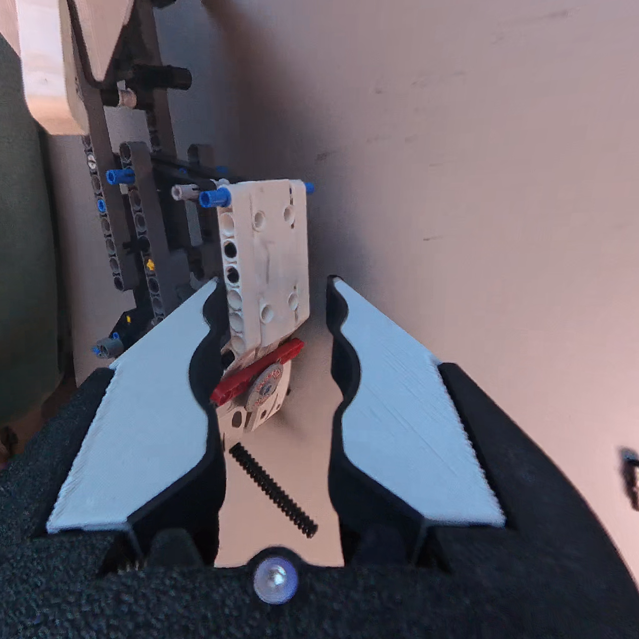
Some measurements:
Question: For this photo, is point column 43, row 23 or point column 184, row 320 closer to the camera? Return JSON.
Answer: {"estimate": "point column 43, row 23"}

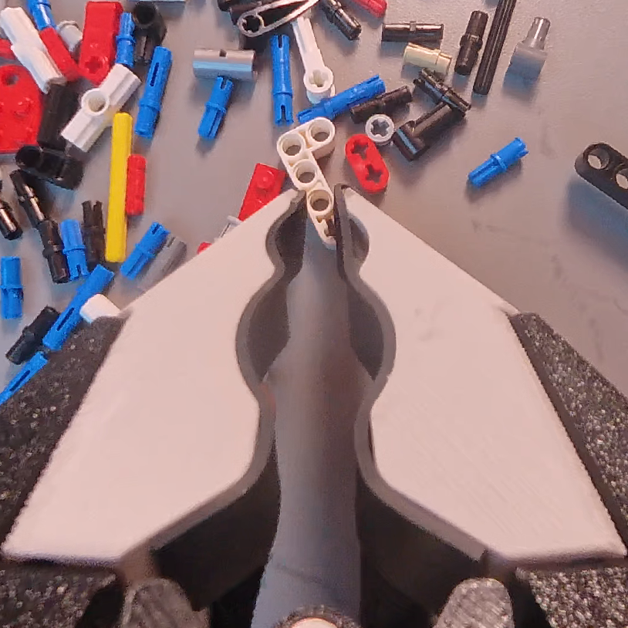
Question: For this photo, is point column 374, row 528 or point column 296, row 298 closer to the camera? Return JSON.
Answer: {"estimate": "point column 374, row 528"}

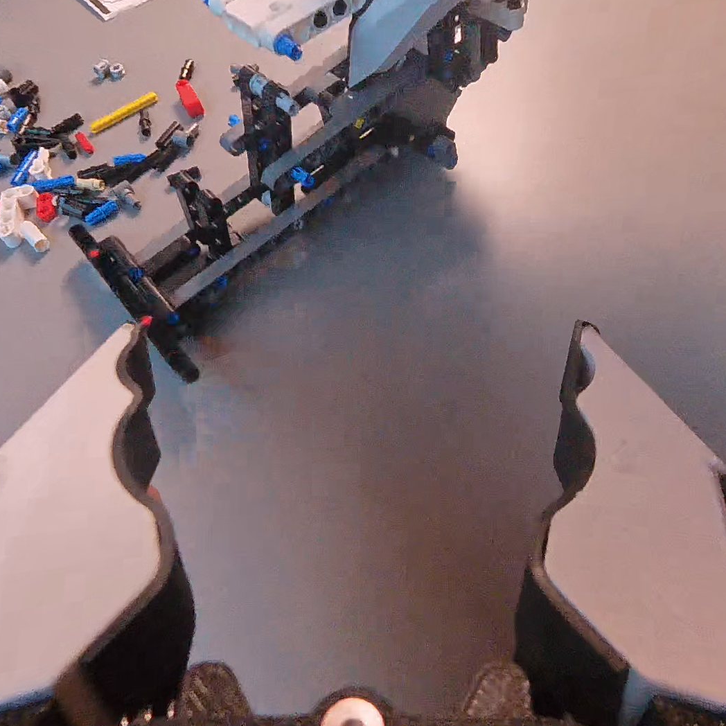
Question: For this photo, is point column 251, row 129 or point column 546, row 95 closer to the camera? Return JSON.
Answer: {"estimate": "point column 251, row 129"}

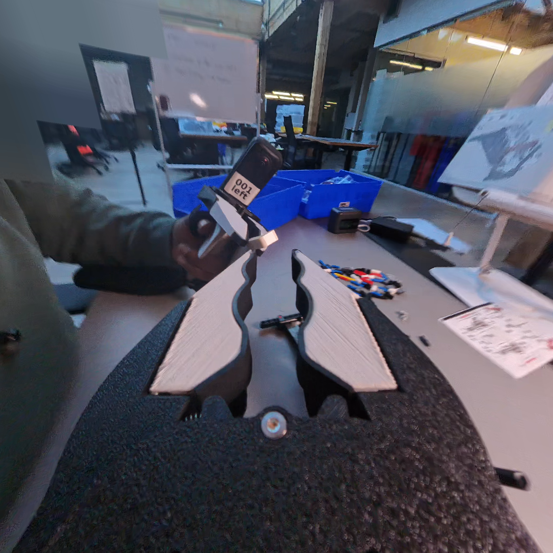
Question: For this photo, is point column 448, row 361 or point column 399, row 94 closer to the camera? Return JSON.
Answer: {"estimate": "point column 448, row 361"}

